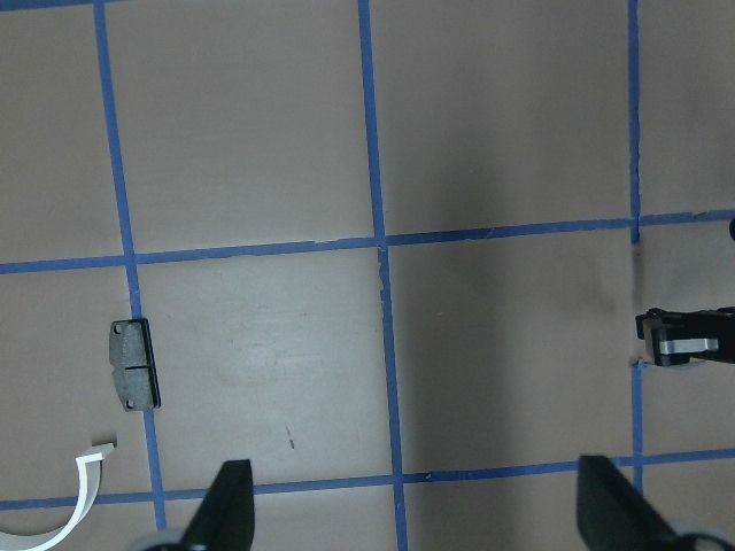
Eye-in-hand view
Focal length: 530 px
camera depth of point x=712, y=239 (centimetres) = 51
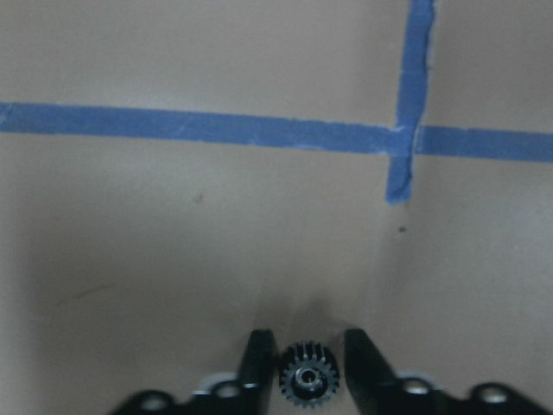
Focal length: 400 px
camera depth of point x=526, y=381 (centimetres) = 16
